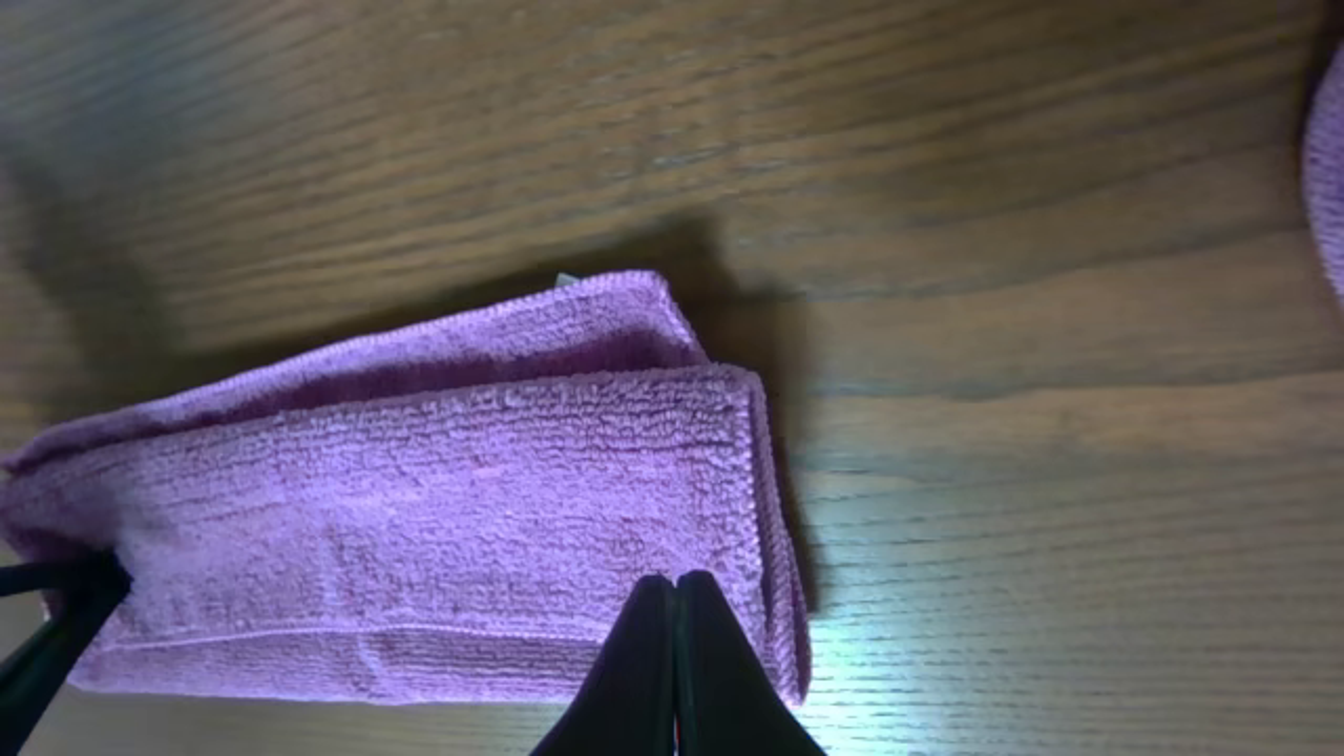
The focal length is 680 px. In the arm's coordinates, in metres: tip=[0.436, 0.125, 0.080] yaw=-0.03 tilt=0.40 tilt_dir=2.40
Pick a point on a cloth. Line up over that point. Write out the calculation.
Cloth: at (389, 513)
Where the gripper would land: (753, 481)
Error right in the image ≈ -0.109 m
Error up in the image ≈ -0.024 m
Image right, in the arm's axes = (cos(yaw), sin(yaw)) = (cos(-0.03), sin(-0.03)) = (1.000, -0.030)
Image up, in the arm's axes = (-sin(yaw), cos(yaw)) = (0.030, 1.000)
Move = error right · image right + error up · image up = -0.109 · (1.000, -0.030) + (-0.024) · (0.030, 1.000) = (-0.110, -0.021) m
New position = tip + move = (0.436, 0.125) + (-0.110, -0.021) = (0.326, 0.104) m
Length of the move = √((-0.110)² + (-0.021)²) = 0.112 m
Already lined up (within 0.02 m)? 0.112 ≥ 0.02, so no
